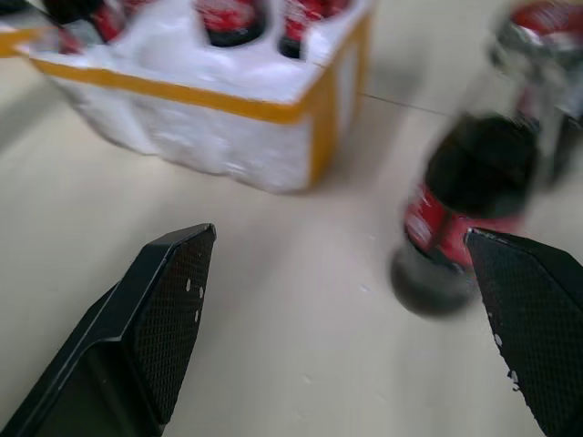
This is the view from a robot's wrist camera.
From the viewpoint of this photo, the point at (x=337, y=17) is 10in away.
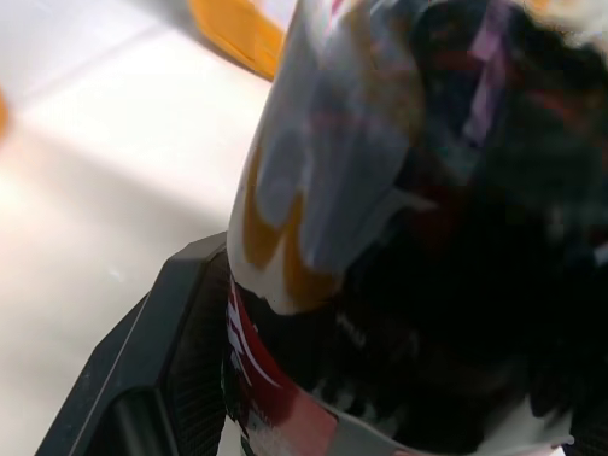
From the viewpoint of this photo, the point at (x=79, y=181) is 7in away.
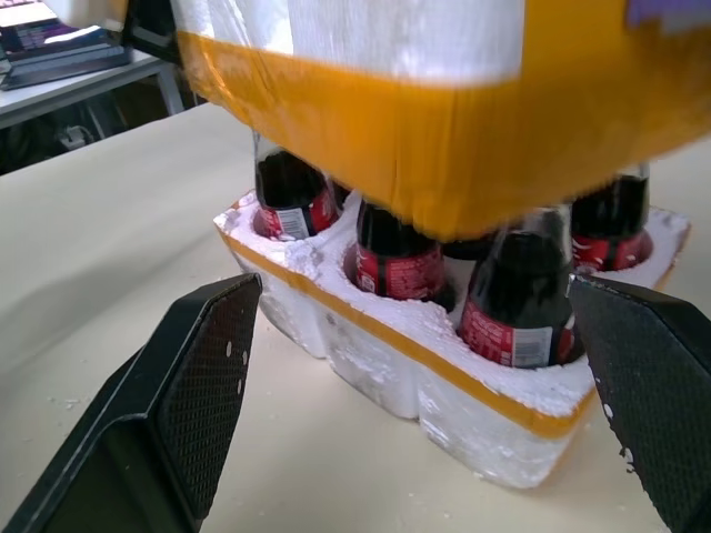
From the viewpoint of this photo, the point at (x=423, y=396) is 9in away.
